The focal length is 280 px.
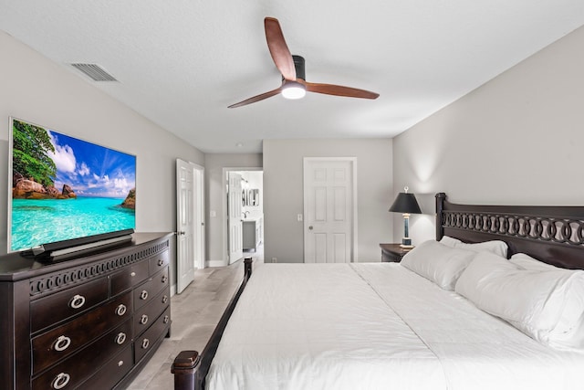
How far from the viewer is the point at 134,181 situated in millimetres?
3010

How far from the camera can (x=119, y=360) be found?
2.01 meters

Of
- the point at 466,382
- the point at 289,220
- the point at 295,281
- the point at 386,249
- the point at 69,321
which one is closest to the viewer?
the point at 466,382

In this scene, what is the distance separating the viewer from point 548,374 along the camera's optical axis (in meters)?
1.21

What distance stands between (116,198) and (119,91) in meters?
1.00

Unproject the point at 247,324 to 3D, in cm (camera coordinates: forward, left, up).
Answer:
(156, 24, -71)

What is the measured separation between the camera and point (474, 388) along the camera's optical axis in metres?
1.18

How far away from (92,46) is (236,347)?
2.05m

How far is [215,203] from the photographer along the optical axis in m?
5.91

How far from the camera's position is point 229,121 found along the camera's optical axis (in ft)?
12.0

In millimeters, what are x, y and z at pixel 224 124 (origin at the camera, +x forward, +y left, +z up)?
(3779, 897, 940)

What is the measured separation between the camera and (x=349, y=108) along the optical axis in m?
3.20

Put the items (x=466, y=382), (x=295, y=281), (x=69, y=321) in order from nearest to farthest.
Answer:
1. (x=466, y=382)
2. (x=69, y=321)
3. (x=295, y=281)

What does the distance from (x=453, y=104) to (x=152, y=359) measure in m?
3.87

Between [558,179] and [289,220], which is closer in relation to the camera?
[558,179]

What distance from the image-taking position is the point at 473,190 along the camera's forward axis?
8.96 ft

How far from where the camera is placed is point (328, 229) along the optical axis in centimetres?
482

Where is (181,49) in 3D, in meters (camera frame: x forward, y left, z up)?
(1.91, 0.75, 0.98)

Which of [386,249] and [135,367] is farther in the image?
[386,249]

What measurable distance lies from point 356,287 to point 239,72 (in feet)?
6.37

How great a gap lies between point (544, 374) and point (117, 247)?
8.38 ft

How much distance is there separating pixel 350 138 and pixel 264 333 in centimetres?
389

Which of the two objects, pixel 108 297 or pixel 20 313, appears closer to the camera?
pixel 20 313
